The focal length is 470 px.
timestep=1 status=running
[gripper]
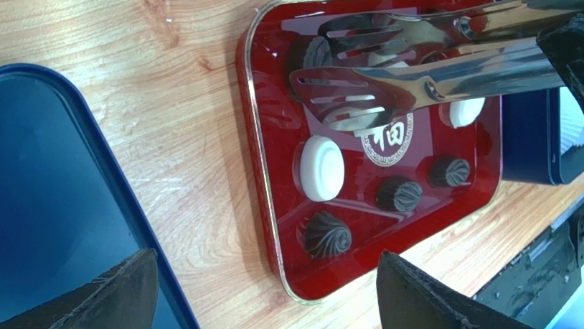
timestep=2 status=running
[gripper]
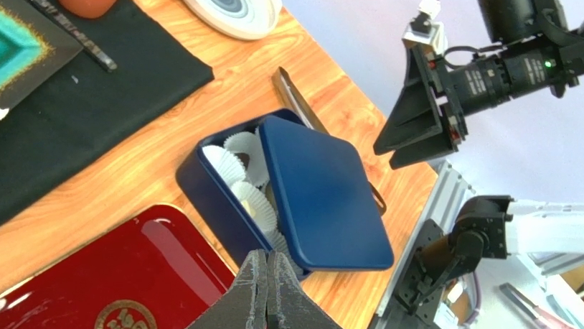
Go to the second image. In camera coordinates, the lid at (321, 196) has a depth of 0.548 m.
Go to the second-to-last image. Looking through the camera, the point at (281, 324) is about 0.281 m away.
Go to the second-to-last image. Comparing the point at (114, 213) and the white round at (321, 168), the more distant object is the white round at (321, 168).
